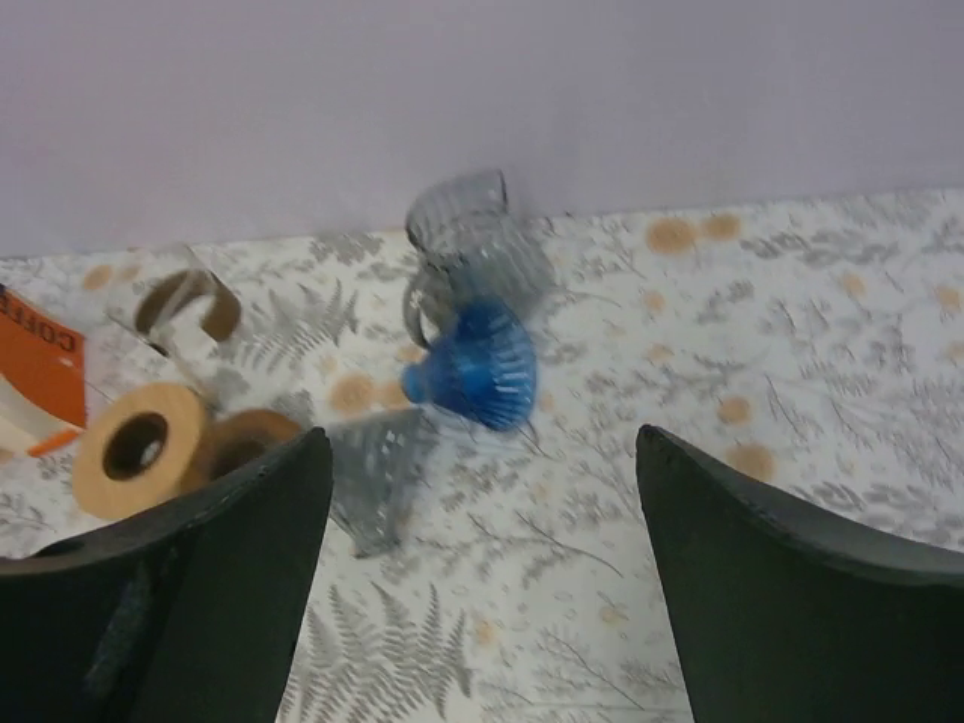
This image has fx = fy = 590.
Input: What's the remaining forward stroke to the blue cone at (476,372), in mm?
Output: The blue cone at (476,372): 186 millimeters.
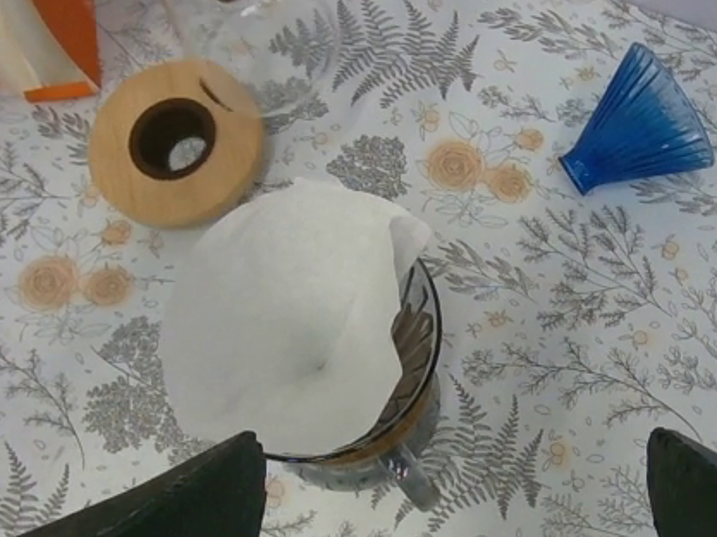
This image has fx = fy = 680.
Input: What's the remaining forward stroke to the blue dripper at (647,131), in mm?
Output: The blue dripper at (647,131): 300 millimeters.
